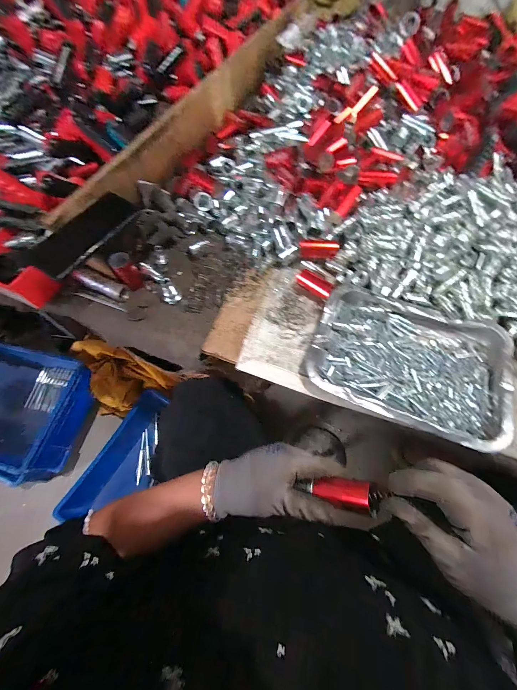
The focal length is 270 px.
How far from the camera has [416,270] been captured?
1.361ft

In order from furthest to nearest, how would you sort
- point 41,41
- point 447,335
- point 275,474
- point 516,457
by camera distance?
point 41,41 > point 447,335 > point 516,457 > point 275,474

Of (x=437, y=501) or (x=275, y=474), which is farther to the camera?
(x=275, y=474)

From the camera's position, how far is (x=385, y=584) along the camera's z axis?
0.857 ft

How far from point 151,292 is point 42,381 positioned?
641mm

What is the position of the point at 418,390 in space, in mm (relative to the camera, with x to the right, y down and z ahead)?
(217, 62, 371)

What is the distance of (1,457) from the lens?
0.766m

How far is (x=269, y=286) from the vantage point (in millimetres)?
466

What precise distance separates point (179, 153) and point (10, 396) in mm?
949

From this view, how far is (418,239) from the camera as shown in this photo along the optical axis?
0.399 meters

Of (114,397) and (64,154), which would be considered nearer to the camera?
(64,154)

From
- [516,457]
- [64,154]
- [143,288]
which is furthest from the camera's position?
[64,154]

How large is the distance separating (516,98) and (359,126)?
0.852ft

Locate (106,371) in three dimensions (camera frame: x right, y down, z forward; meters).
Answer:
(-0.448, 0.079, 0.807)

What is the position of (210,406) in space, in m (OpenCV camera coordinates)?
(-0.084, 0.107, 0.477)

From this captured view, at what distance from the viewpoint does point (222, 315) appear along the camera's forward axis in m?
0.449

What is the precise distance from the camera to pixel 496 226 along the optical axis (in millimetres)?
387

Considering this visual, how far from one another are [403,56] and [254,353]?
28.59 inches

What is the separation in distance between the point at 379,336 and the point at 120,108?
31.33 inches

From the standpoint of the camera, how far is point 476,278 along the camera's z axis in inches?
15.66

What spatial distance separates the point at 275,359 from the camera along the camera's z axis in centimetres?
41.0

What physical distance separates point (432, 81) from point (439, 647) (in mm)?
895

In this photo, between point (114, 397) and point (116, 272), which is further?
point (114, 397)
